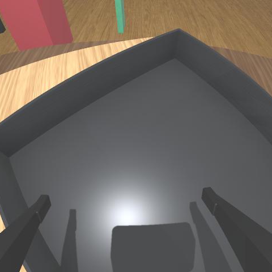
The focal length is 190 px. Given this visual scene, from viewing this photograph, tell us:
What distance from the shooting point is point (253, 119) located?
0.596ft

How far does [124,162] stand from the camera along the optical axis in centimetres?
16.8

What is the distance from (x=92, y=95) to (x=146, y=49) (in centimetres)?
7.8

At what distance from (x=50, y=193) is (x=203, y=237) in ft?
0.463

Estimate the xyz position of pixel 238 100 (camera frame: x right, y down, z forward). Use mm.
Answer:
(117, -40, 187)

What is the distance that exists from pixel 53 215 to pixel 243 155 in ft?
0.630

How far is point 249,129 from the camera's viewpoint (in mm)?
183

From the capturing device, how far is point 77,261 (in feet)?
0.410

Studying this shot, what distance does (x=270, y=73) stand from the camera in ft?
0.775

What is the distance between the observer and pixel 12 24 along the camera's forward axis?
883 millimetres

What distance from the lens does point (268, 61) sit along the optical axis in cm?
25.0

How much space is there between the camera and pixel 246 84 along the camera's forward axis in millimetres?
166

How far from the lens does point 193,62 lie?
0.697ft

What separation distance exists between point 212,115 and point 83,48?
210 mm

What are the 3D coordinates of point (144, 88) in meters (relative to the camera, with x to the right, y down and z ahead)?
(0.010, -0.054, 0.209)

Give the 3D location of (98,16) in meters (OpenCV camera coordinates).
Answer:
(-0.370, -1.231, 1.614)

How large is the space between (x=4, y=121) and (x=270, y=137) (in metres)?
0.271

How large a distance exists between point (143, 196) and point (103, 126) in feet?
0.265
